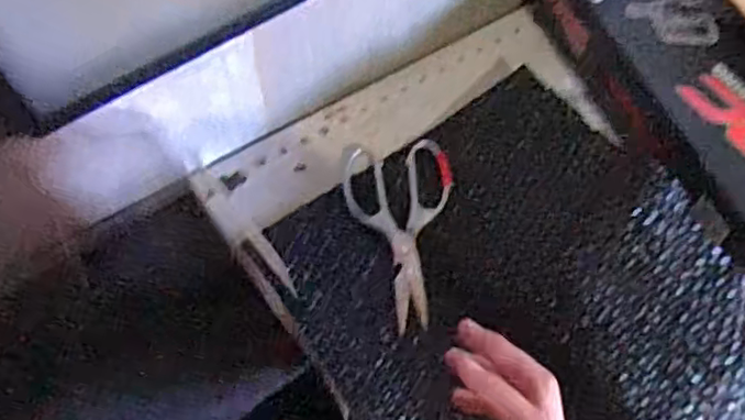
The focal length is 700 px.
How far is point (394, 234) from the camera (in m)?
0.681
